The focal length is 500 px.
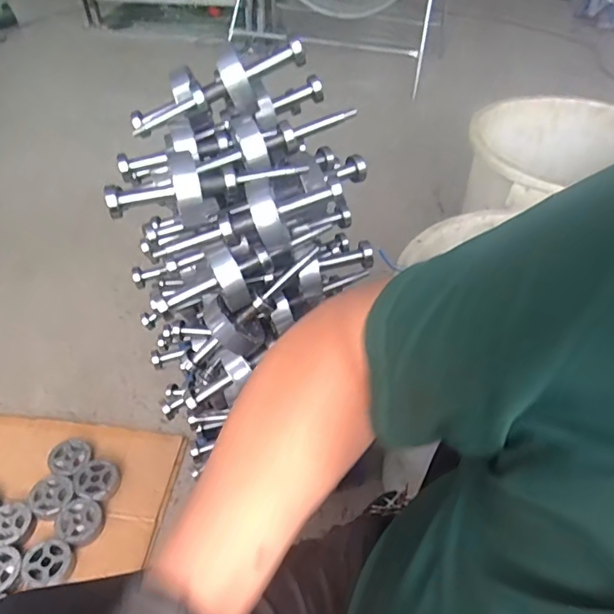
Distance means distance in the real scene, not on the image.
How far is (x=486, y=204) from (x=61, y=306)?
1077mm

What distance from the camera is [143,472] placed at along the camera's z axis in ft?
3.15

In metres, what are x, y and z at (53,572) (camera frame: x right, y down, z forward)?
(-0.420, 0.439, 0.789)

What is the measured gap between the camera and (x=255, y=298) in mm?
575

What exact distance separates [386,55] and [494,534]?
9.102 feet

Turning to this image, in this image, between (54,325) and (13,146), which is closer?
(54,325)

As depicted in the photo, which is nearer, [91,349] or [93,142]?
[91,349]

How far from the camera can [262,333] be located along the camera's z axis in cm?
62.1

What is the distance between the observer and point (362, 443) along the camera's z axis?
0.33 metres

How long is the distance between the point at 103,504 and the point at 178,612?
0.75 metres

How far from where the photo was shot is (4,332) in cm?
126.7

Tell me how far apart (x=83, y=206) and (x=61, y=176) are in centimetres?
41.6

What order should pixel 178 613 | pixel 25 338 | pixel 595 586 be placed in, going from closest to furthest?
pixel 595 586 → pixel 178 613 → pixel 25 338

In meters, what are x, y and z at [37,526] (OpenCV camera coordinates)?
(-0.478, 0.389, 0.850)

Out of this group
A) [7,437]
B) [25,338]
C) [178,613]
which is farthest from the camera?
[25,338]

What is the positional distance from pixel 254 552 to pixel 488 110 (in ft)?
3.53

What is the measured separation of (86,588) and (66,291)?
115.3cm

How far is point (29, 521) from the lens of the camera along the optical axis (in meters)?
0.85

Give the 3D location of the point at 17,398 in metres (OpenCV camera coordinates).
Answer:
(-0.652, 0.206, 1.098)

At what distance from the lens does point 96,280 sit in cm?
139.5

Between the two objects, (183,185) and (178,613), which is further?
(183,185)

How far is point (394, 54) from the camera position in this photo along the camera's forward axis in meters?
2.60

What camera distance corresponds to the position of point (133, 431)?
1.04 m
